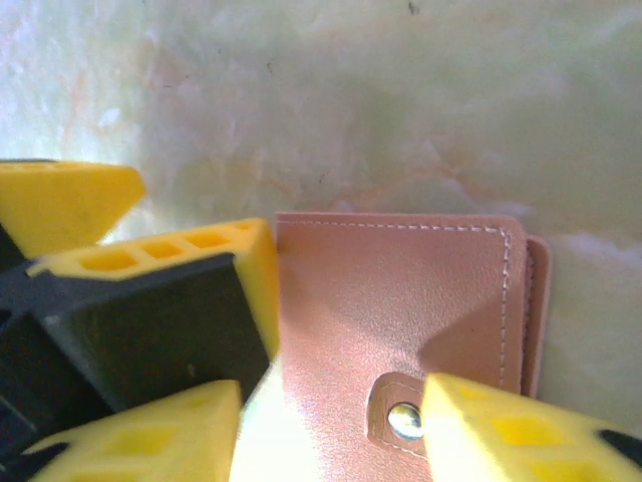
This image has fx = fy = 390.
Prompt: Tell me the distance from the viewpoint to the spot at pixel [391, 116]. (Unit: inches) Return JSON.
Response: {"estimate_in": 4.2}

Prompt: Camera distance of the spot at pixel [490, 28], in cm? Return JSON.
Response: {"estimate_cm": 8.6}

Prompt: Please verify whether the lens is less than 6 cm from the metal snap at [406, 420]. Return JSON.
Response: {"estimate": false}

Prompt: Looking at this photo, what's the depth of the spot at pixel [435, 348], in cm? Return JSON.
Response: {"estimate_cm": 9.9}

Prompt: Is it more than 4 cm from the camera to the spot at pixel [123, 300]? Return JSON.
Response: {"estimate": true}

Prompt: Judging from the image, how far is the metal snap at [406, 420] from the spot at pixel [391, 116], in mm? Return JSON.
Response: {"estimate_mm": 84}

